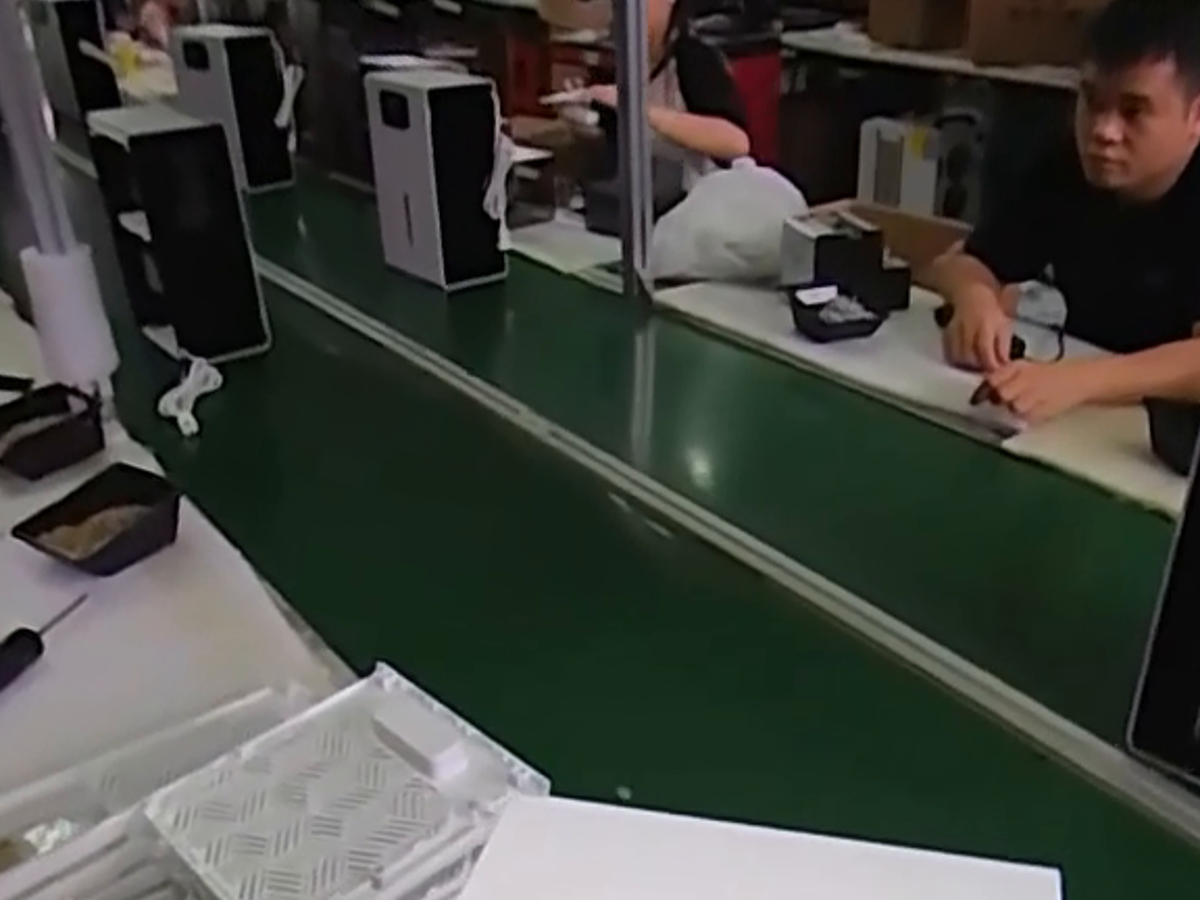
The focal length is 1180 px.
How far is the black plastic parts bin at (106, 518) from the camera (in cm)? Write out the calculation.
Edges: (51, 557), (171, 482)
Physical size ≈ 15.5 cm
Apparent size = √((171 − 51)² + (557 − 482)²) = 142 px
Distance = focal length × physical size / apparent size = 1180 × 15.5 / 142 = 128.8 cm
